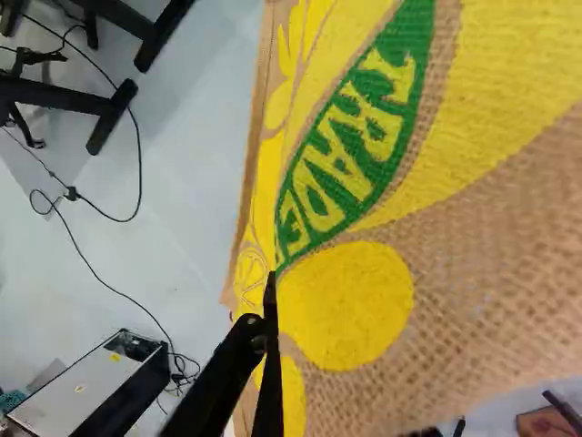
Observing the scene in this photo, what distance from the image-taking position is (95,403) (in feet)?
4.04

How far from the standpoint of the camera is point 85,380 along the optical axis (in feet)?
4.40

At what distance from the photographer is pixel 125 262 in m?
1.55

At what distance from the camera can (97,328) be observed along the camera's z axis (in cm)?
183.0

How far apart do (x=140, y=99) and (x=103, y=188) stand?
660mm

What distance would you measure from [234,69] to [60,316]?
2575 mm

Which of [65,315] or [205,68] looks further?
[65,315]

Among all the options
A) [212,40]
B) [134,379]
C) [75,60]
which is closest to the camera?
[212,40]

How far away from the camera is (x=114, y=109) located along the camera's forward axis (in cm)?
123.6

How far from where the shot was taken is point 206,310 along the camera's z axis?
151.0 centimetres

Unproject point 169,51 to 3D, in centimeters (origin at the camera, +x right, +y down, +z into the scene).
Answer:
(-68.0, -92.8, 111.2)

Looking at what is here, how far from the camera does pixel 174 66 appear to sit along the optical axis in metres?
1.13

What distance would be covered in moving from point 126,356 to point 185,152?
1556mm

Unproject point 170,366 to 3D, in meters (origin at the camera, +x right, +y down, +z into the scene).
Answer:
(-1.055, 1.136, 1.760)

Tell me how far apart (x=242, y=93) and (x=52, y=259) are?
2.08 metres

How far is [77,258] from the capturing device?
1655mm

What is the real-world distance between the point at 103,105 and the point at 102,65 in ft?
0.85

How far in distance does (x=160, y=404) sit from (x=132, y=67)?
262.9cm

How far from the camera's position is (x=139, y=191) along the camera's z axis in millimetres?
1375

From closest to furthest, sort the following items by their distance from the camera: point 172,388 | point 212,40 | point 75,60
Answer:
point 212,40 → point 75,60 → point 172,388

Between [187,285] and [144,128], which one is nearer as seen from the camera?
[144,128]

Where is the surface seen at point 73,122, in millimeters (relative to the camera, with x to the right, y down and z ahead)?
(-1458, -682, 1350)

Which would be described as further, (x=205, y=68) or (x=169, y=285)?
(x=169, y=285)
